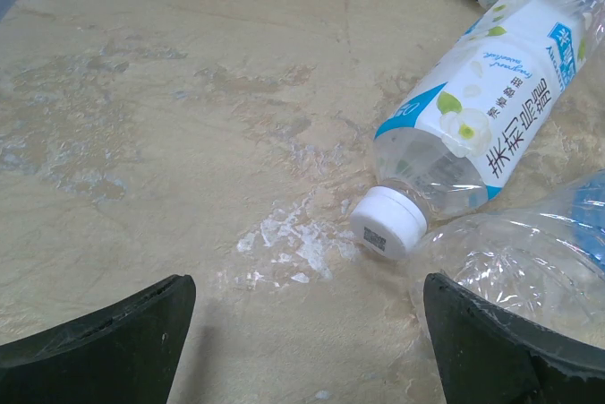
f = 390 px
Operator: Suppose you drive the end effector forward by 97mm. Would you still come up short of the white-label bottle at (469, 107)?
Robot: No.
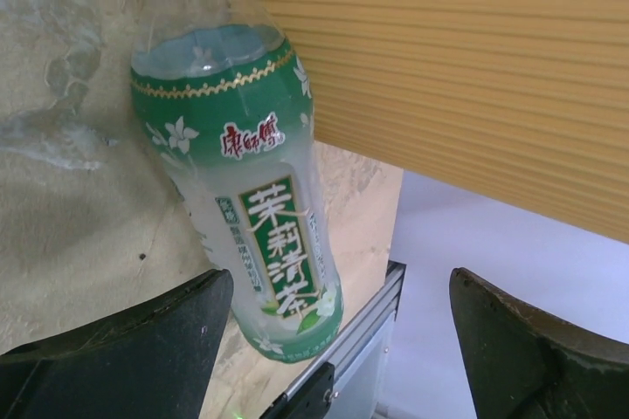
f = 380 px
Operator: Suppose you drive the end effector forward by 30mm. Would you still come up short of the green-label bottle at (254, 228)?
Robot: No.
